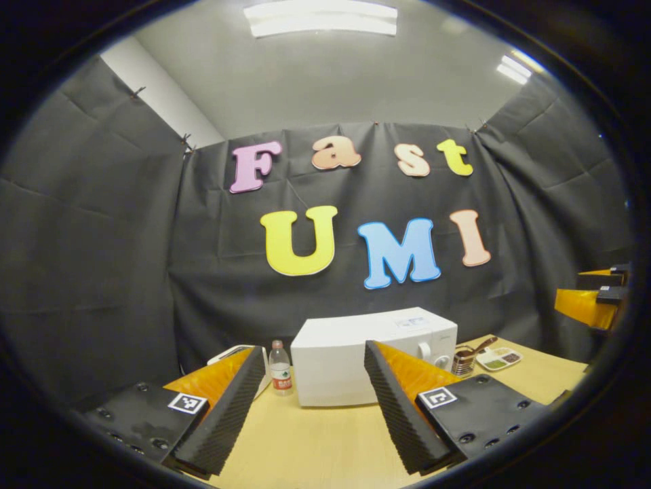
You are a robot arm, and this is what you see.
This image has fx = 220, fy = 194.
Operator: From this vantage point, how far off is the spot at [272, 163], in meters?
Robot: 1.083 m.
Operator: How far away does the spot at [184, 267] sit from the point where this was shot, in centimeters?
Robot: 87.5 cm.
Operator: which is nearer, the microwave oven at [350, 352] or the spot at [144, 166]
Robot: The microwave oven at [350, 352].
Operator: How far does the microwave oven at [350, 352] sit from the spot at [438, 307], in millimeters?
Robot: 574 mm.
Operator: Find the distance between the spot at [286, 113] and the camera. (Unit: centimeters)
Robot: 218.4 cm.
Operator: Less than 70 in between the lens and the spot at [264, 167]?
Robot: Yes.
